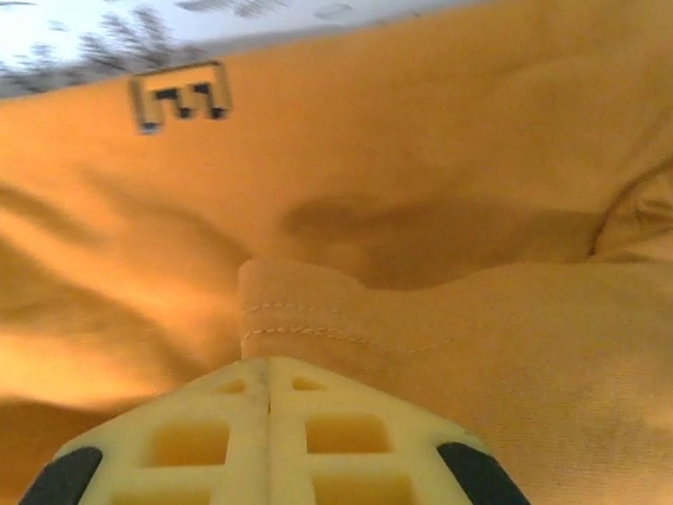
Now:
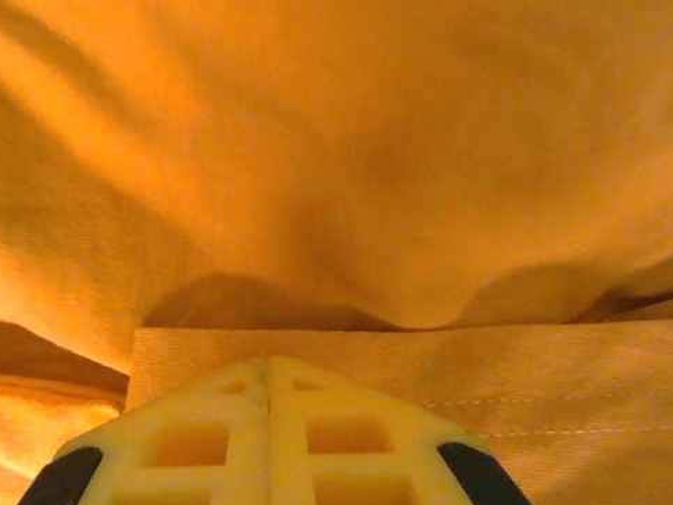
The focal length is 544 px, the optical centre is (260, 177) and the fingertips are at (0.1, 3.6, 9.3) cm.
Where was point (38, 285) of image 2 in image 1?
[35, 361]
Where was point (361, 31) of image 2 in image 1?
[217, 149]
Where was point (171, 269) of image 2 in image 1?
[128, 335]
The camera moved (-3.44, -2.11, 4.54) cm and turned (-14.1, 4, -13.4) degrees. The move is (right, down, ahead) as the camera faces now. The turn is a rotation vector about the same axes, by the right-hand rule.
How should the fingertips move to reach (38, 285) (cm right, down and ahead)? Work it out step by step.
Match in image 1: (35, 361)
Lens distortion: small
Without the rotation = (35, 361) rotated by (14.1, -4, 13.4) degrees = (-22, 165)
Shift in y = 165 - 285 = -120 px
Pixels from centre = 165 - 177 = -12 px
Depth = (focal length · move down - pixels from centre · move ahead) / shift = (544 · (-2.11) - (-12) · 4.54) / (-120) = (-1147.84 - (-54.48)) / (-120) = -1093.36 / (-120) = 9.1 cm
Right of the camera = (x - centre x) · depth / focal length = (38 - 260) · 9.1 / 544 = -3.7 cm
Down from the camera = (y - centre y) · depth / focal length = (285 - 177) · 9.1 / 544 = 1.8 cm
From the fingertips = (right, down, depth) - fingertips = (-3.7, 1.8, 9.1) - (0.1, 3.6, 9.3) = (-3.8, -1.8, -0.2) cm
Between the fingers? maybe
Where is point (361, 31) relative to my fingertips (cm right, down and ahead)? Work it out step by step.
Match in image 1: (217, 149)
Lens distortion: small
Without the rotation = (217, 149) rotated by (14.1, -4, 13.4) degrees = (200, -4)
Shift in x = 200 - 361 = -161 px
Pixels from centre = 200 - 260 = -60 px
Depth = (focal length · move right - pixels from centre · move ahead) / shift = (544 · (-3.44) - (-60) · 4.54) / (-161) = (-1871.36 - (-272.4)) / (-161) = -1598.96 / (-161) = 9.9 cm
Right of the camera = (x - centre x) · depth / focal length = (361 - 260) · 9.9 / 544 = 1.8 cm
Down from the camera = (y - centre y) · depth / focal length = (31 - 177) · 9.9 / 544 = -2.7 cm
From the fingertips = (right, down, depth) - fingertips = (1.8, -2.7, 9.9) - (0.1, 3.6, 9.3) = (1.7, -6.3, 0.6) cm
Between the fingers? no
